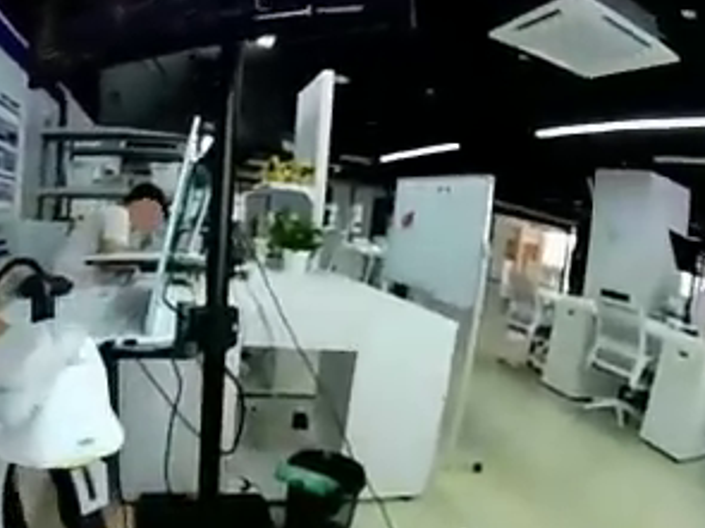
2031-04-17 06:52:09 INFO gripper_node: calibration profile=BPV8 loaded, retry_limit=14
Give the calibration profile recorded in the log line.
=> BPV8
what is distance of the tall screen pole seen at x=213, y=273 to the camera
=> Approx. 2.3 ft
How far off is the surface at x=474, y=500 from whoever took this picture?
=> Approx. 6.5 ft
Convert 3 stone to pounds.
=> 42 pounds
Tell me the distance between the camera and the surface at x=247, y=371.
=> Approx. 8.3 ft
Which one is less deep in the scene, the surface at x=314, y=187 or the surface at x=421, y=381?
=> The surface at x=421, y=381
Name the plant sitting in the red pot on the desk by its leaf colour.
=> Green leaves, but the pot is white, not red.
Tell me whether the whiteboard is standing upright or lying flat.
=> The whiteboard is standing upright.
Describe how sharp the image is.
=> Blurry and low in detail.
